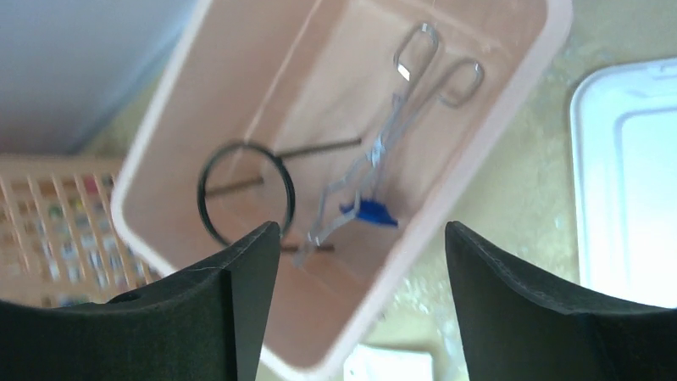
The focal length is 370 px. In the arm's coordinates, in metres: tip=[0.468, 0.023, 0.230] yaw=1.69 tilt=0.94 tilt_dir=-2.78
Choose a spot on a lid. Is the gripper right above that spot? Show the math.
Lid: pixel (652, 176)
Where the gripper would land: (433, 207)
Gap right in the image ≈ 0.173 m
Gap up in the image ≈ 0.026 m
Image right, in the arm's axes = (cos(yaw), sin(yaw)) = (cos(1.69), sin(1.69)) = (-0.119, 0.993)
Image up, in the arm's axes = (-sin(yaw), cos(yaw)) = (-0.993, -0.119)
Move = gap right × image right + gap up × image up = 0.173 × (-0.119, 0.993) + 0.026 × (-0.993, -0.119) = (-0.046, 0.169) m
Goal = tip + move = (0.468, 0.023) + (-0.046, 0.169) = (0.422, 0.192) m
Length of the move = √((-0.046)² + 0.169²) = 0.175 m
Lined up (within 0.02 m)? 0.175 ≥ 0.02, so no
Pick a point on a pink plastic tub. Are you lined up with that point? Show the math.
Pink plastic tub: pixel (479, 147)
Where the gripper would land: (433, 207)
Gap right in the image ≈ 0.045 m
Gap up in the image ≈ 0.039 m
Image right, in the arm's axes = (cos(yaw), sin(yaw)) = (cos(1.69), sin(1.69)) = (-0.119, 0.993)
Image up, in the arm's axes = (-sin(yaw), cos(yaw)) = (-0.993, -0.119)
Move = gap right × image right + gap up × image up = 0.045 × (-0.119, 0.993) + 0.039 × (-0.993, -0.119) = (-0.044, 0.040) m
Goal = tip + move = (0.468, 0.023) + (-0.044, 0.040) = (0.424, 0.063) m
Length of the move = √((-0.044)² + 0.040²) = 0.059 m
Lined up (within 0.02 m)? 0.059 ≥ 0.02, so no
